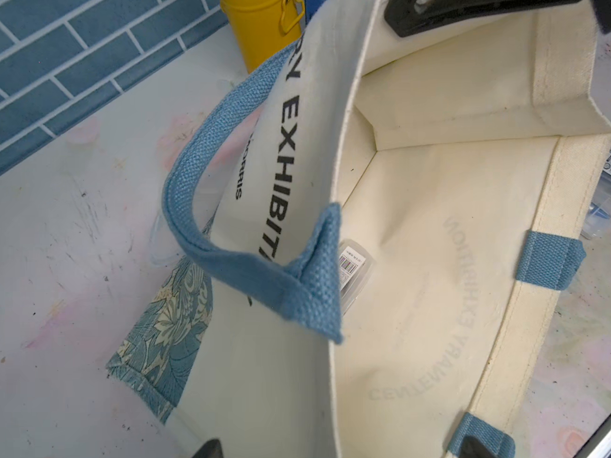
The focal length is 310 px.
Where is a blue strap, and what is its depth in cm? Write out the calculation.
Position in the image: (552, 258)
Edge pixels: (545, 287), (558, 236)
Span in pixels = √((558 − 545)² + (287 − 236)²) = 53 px
Physical span ≈ 3.7 cm
Depth = focal length × physical span / span in pixels = 310 × 3.7 / 53 = 21.6 cm
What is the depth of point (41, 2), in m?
0.397
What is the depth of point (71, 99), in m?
0.478
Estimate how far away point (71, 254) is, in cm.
39.8
